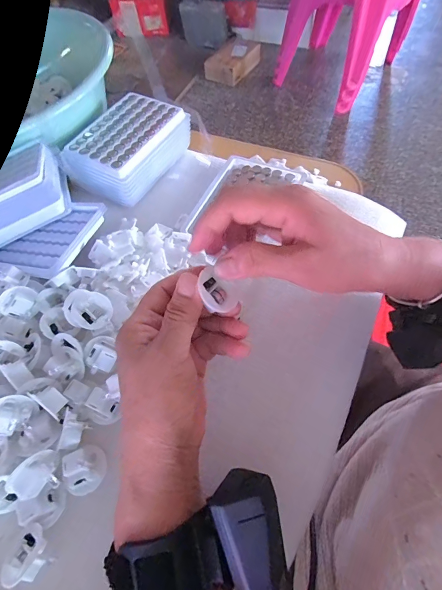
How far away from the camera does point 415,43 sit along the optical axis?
5.943ft

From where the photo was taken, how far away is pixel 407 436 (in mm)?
262

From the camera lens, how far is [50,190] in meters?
0.305

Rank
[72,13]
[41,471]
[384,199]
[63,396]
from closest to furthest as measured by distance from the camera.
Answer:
[41,471] → [63,396] → [72,13] → [384,199]

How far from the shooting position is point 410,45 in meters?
1.801

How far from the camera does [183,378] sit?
19.2 centimetres

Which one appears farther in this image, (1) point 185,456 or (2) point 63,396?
(2) point 63,396

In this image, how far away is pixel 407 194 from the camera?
129.4 centimetres

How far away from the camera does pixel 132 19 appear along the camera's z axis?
2.047 metres

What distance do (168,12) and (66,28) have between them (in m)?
1.953

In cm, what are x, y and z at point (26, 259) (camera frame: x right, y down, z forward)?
(-19.3, -3.5, 31.9)

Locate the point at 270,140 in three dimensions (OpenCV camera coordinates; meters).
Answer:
(0.235, -0.738, 1.541)

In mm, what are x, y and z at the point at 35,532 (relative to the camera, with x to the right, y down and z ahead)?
(-124, 159, 216)

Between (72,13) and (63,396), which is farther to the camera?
(72,13)

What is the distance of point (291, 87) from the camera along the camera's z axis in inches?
67.83

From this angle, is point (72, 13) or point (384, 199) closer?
point (72, 13)

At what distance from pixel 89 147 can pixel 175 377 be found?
29.3 centimetres

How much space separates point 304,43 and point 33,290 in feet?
7.355

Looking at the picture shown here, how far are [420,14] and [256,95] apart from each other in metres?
1.129

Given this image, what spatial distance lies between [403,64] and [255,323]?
212.3 cm

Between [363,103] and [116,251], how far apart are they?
173.2 centimetres

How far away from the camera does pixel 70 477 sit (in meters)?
0.232

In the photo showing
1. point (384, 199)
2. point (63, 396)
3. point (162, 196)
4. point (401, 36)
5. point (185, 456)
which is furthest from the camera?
point (401, 36)
